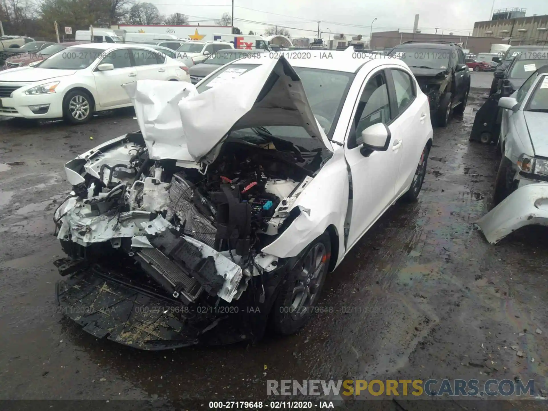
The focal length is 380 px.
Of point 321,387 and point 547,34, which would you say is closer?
point 321,387

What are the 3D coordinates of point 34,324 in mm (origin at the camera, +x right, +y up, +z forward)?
(-1729, -863, 2719)

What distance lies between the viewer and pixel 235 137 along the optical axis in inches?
119

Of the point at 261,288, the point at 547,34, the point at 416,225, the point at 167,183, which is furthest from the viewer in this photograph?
the point at 547,34

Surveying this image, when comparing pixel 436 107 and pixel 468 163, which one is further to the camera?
pixel 436 107

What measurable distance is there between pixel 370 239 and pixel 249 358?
2122mm

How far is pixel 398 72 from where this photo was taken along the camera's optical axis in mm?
4094

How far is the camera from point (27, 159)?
6.15 metres

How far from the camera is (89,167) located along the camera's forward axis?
10.7ft

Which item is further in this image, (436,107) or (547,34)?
(547,34)

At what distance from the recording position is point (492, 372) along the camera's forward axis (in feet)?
8.23

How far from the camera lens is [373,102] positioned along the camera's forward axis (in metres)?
3.41

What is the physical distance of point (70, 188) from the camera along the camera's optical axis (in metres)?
5.11

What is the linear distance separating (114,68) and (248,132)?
291 inches

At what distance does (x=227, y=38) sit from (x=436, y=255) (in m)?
26.8

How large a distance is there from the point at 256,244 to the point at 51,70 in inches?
320

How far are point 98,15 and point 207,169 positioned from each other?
189 feet

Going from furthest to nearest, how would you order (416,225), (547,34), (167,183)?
(547,34) > (416,225) > (167,183)

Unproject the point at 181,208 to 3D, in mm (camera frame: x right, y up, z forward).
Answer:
(-635, -21, 2598)

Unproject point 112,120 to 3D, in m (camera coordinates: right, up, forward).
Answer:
(-3.93, 2.08, 9.17)

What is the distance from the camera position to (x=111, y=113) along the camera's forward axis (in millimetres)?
9883

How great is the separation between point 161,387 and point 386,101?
310 cm

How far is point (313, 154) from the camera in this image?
2.81 meters
